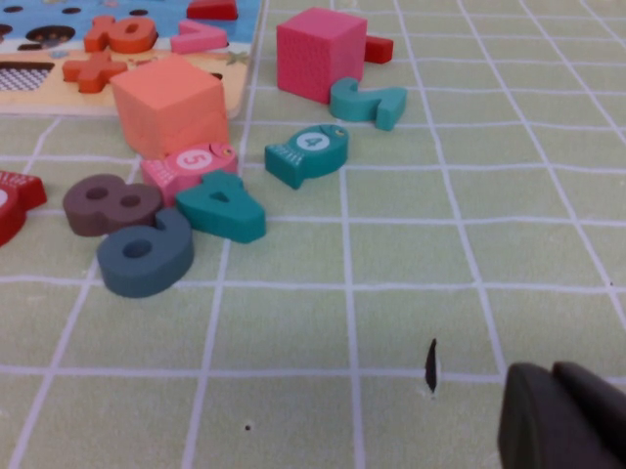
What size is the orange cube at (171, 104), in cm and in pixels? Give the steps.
Actual size ~ 5.1 cm
Edge pixels: (120, 117), (223, 93)
Size in the image = sqrt((223 - 120)**2 + (117 - 93)**2) = 106 px
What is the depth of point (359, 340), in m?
0.206
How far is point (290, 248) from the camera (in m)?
0.242
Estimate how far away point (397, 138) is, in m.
0.309
